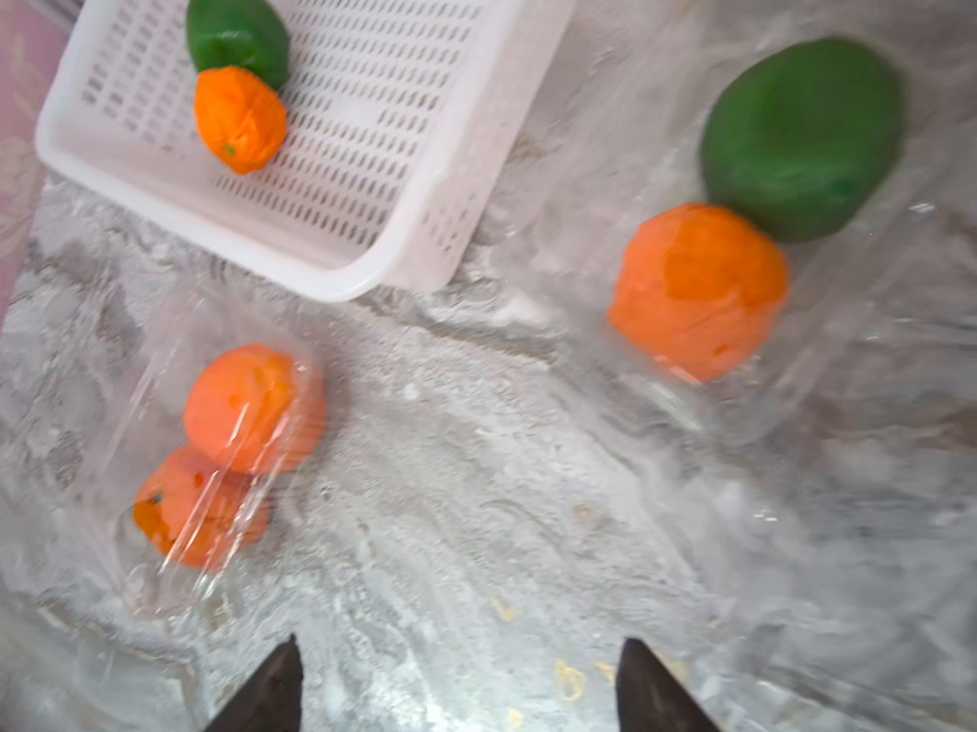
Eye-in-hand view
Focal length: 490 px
fingers to the white basket located at (x=425, y=51) forward along the tool axis: 14 inches
sideways offset of the bright orange located at (x=703, y=276) from fingertips: Right: 4 inches
the white basket located at (x=425, y=51) lateral side vs the fingertips: Left
the bright orange located at (x=703, y=276) along-axis distance ahead of gripper: 5 inches
TCP vertical move in camera frame for the white basket located at (x=425, y=51): Up
